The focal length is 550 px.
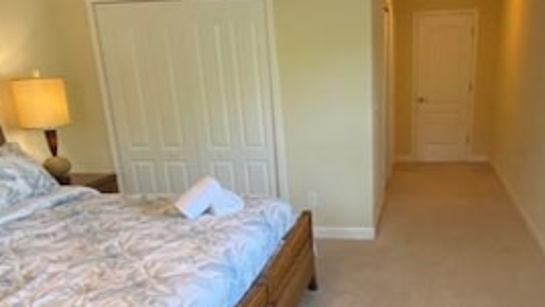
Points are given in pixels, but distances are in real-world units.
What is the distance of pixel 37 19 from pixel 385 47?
3.13 meters

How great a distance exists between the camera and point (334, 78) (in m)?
4.49

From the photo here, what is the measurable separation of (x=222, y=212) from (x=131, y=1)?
2.53 metres

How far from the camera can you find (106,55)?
5.00m

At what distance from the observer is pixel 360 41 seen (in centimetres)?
440

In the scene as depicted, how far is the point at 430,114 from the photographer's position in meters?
7.75

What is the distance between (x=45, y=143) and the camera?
4.69 m

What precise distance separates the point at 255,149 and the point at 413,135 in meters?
3.74

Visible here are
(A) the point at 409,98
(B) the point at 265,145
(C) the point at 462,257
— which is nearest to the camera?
(C) the point at 462,257

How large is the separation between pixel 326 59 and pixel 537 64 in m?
1.84

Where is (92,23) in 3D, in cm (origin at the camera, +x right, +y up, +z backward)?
(-142, 102, -495)

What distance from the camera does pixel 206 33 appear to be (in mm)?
4742

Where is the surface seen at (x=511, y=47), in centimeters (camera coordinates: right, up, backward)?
(272, 118, -617)

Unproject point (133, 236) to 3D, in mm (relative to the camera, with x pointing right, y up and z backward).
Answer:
(-649, -411, -2723)

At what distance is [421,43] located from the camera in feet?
25.1

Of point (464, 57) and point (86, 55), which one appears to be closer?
point (86, 55)

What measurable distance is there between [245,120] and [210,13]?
874mm

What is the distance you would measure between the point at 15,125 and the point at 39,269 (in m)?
2.34

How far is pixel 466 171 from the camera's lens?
6.99 meters

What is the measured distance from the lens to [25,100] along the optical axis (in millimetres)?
4147

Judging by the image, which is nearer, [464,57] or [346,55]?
[346,55]

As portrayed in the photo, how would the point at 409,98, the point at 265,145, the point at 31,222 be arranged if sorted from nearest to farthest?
the point at 31,222, the point at 265,145, the point at 409,98

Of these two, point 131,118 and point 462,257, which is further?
point 131,118
